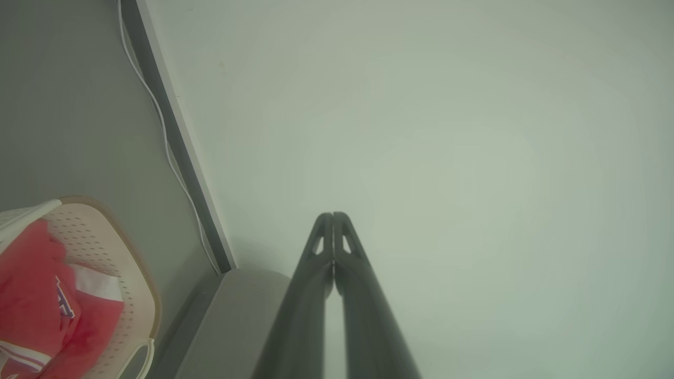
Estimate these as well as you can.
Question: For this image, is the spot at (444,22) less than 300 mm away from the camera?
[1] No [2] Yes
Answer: 1

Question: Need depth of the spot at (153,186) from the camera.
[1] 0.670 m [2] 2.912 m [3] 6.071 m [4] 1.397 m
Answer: 1

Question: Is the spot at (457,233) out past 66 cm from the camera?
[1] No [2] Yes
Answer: 2

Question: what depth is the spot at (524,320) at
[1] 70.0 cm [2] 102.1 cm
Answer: 2

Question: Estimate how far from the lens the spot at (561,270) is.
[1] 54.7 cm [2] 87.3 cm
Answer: 2

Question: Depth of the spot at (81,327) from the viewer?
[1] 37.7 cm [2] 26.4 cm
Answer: 1

